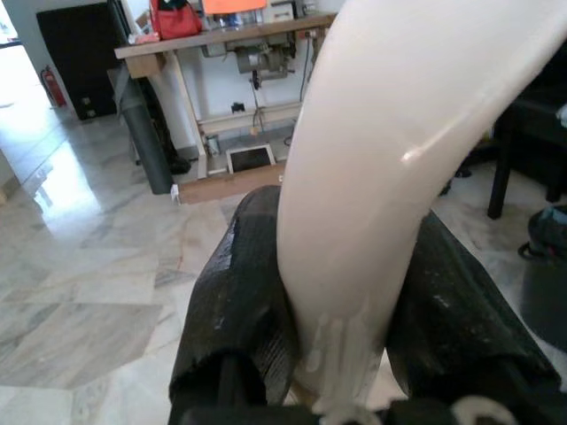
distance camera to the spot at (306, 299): 63 millimetres.
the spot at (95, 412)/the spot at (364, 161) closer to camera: The spot at (364, 161).
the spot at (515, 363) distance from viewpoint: 74 millimetres.
